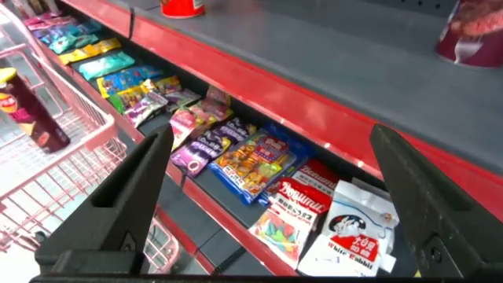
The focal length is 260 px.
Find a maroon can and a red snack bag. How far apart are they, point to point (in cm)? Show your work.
Maroon can: pixel (21, 105), depth ≈ 55.2 cm
Red snack bag: pixel (299, 203), depth ≈ 56.3 cm
Difference across the image ≈ 63.1 cm
Depth difference = 56.3 - 55.2 = 1.1 cm
Straight-line distance = sqrt(difference across the image^2 + depth difference^2) = sqrt(63.1^2 + 1.1^2) = 63.1 cm
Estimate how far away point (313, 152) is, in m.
0.713
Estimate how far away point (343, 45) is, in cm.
30.1
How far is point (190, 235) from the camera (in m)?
0.994
